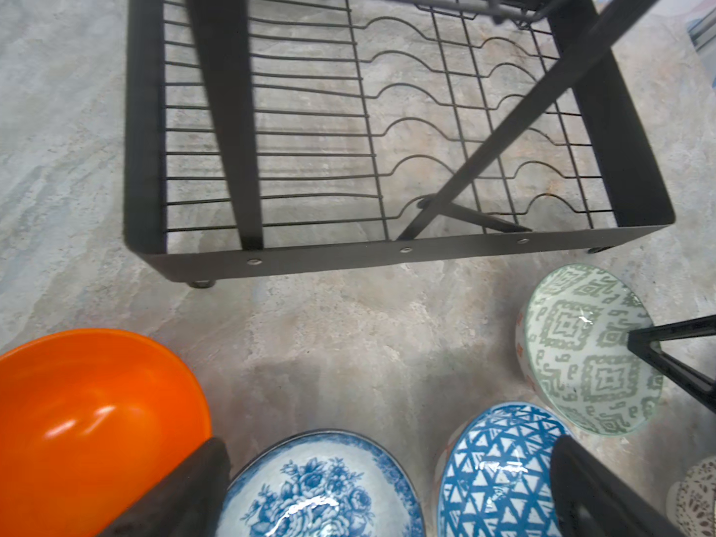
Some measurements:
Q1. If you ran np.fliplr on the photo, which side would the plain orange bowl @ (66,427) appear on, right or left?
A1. right

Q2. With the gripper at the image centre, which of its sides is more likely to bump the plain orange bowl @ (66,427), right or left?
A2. left

